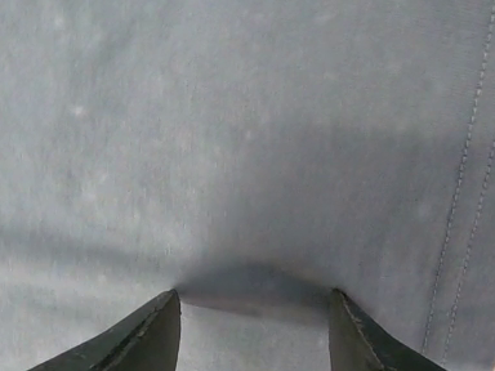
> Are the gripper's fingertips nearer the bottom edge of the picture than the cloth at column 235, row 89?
Yes
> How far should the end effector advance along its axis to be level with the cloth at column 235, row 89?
3.0 centimetres
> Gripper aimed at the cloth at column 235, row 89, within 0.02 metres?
No
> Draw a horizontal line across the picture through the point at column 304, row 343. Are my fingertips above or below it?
Above
